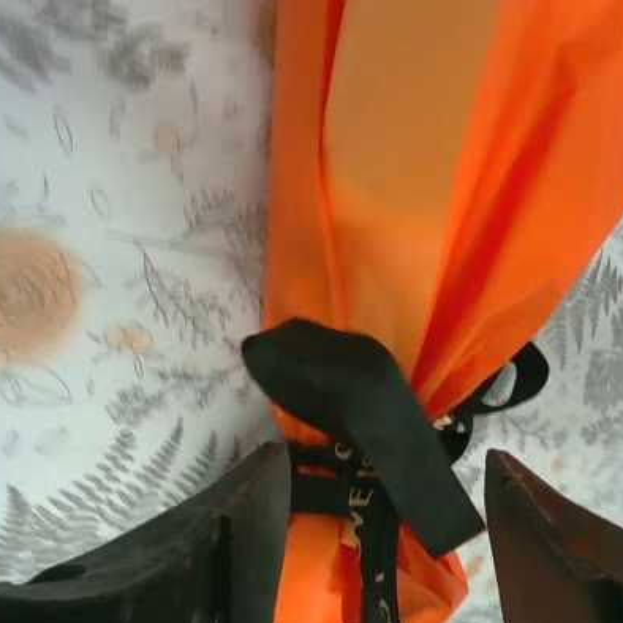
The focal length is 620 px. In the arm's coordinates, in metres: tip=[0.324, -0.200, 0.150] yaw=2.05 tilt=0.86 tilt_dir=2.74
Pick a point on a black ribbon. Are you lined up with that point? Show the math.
Black ribbon: pixel (339, 380)
Spot straight below the gripper: (156, 334)
Gap right in the picture ~ 0.020 m
Gap up in the picture ~ 0.003 m
Picture right, in the arm's axes = (cos(yaw), sin(yaw)) = (cos(2.05), sin(2.05)) = (-0.461, 0.887)
Picture up, in the arm's axes = (-sin(yaw), cos(yaw)) = (-0.887, -0.461)
Move = gap right * picture right + gap up * picture up = 0.020 * (-0.461, 0.887) + 0.003 * (-0.887, -0.461) = (-0.012, 0.016) m
New position = tip + move = (0.324, -0.200) + (-0.012, 0.016) = (0.312, -0.184) m
Distance to move = sqrt((-0.012)**2 + 0.016**2) = 0.02000 m
Lined up (within 0.02 m)? 0.02000 >= 0.02, so no
